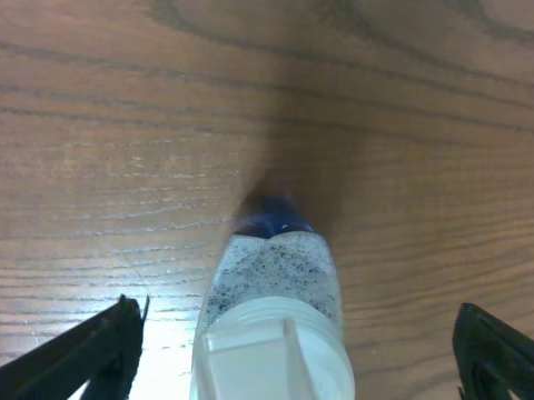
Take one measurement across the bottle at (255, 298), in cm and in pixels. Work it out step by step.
Actual size ≈ 4.0 cm
Edges: (205, 298), (339, 298)
Size in the image = 339 − 205 = 134 px
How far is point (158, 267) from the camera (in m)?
0.203
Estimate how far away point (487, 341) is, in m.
0.079
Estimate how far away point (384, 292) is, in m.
0.220
